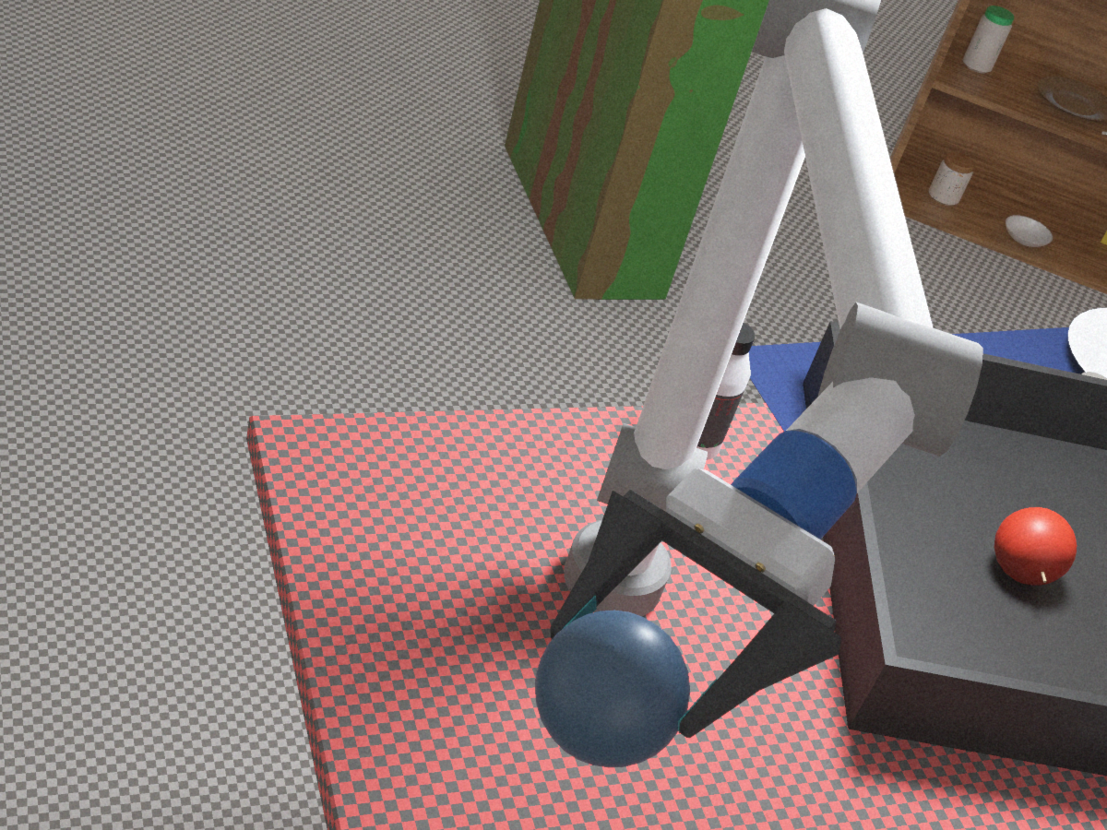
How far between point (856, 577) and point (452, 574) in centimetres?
30.8

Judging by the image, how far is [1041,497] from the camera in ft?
4.52

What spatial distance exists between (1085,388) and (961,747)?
42.7 cm

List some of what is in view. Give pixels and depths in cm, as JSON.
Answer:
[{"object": "ball", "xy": [612, 689], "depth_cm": 62.8}]

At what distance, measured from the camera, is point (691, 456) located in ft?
3.56

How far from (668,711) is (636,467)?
1.473 ft

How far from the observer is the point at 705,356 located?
103.8 cm

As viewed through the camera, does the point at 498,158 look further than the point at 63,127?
Yes

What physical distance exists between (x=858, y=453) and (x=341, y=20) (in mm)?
2810

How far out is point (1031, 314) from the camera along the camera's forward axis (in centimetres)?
306.9

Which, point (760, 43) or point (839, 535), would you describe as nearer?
point (760, 43)

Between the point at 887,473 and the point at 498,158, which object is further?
the point at 498,158

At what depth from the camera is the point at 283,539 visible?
3.735 feet

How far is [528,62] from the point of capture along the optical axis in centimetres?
294.0

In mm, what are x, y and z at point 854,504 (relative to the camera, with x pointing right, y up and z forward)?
(237, -71, 1212)

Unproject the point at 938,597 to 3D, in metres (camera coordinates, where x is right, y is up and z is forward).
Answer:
(0.313, -0.148, 1.249)

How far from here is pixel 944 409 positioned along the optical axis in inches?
28.97

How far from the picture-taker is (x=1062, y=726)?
1.11m
